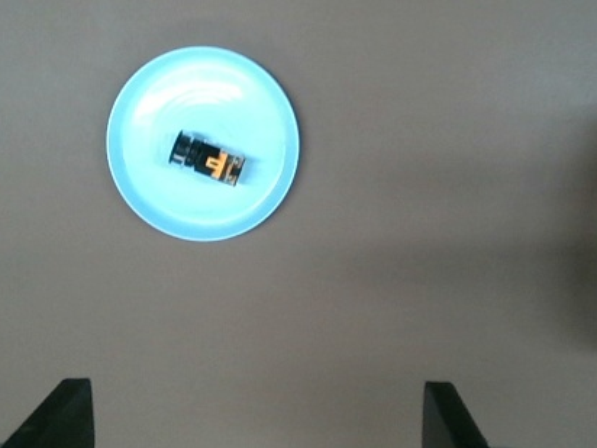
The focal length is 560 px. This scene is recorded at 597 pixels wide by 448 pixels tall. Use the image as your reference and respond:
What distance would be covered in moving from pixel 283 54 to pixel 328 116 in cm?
7.4

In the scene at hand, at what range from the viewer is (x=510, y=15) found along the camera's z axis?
0.53 meters

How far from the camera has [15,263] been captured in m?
0.57

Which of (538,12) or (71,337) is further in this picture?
(71,337)

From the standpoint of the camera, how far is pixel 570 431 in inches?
23.76

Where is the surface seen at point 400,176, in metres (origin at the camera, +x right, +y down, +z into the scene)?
(0.101, -0.048, 0.557)

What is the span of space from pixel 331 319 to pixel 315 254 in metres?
0.07

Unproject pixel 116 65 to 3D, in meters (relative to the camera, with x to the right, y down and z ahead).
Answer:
(-0.178, -0.154, 0.539)

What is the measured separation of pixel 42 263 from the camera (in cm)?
57.5

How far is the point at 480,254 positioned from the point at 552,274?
3.06 inches

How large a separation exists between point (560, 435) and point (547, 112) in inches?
13.41

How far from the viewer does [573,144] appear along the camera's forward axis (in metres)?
0.55

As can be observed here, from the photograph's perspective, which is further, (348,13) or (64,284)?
(64,284)

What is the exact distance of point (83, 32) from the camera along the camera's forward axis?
534mm

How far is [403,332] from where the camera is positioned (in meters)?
0.58

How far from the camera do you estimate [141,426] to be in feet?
1.99

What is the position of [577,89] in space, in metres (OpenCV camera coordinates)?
(0.271, -0.131, 0.541)

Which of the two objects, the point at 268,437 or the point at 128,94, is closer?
the point at 128,94

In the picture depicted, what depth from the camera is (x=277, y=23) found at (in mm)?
532

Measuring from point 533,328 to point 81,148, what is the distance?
1.622 feet

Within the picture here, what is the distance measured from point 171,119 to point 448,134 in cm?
27.1
